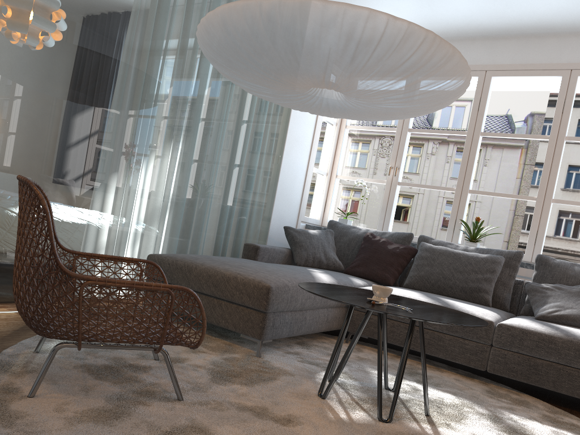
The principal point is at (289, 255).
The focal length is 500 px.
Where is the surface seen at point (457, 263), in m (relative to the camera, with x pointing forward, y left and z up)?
(3.81, -1.28, -0.06)

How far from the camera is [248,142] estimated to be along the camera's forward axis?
4.09 metres

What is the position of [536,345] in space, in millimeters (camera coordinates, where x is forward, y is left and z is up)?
(2845, -1398, -512)

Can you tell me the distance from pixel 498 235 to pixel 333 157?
2188 inches

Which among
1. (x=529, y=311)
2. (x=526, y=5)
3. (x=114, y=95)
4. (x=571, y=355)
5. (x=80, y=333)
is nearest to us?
(x=80, y=333)

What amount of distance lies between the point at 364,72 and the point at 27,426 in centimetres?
191

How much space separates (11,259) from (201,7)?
2068 millimetres

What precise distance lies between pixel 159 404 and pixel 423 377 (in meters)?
1.12

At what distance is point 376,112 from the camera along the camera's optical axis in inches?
111

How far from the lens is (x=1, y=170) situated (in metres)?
2.51

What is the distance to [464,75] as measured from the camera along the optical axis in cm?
238

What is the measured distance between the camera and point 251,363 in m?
2.52

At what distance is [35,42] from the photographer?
2.53 meters

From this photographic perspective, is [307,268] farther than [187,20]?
Yes

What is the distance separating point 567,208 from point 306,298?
190 feet

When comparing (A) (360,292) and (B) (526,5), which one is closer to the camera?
(A) (360,292)

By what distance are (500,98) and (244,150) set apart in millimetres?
59984

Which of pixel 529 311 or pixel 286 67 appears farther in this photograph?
pixel 529 311

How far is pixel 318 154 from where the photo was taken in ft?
210

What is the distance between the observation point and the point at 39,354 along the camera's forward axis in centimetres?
206

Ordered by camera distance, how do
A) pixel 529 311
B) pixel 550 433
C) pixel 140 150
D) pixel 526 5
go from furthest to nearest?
pixel 526 5 → pixel 529 311 → pixel 140 150 → pixel 550 433

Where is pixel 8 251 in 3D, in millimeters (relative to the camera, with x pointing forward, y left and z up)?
(2608, 1467, 21)

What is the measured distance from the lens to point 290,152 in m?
4.62
